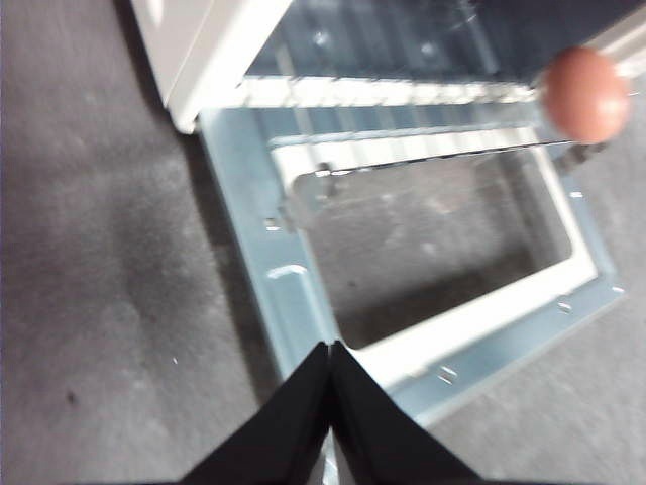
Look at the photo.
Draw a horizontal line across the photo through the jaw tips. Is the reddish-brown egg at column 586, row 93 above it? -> Yes.
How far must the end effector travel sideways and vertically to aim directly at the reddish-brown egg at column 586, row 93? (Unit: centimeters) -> 15.4 cm right and 5.8 cm up to line up with the reddish-brown egg at column 586, row 93.
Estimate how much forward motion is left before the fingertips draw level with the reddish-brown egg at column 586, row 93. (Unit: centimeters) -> Roughly 18.8 cm.
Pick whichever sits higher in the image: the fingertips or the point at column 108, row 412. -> The fingertips are higher in the image.
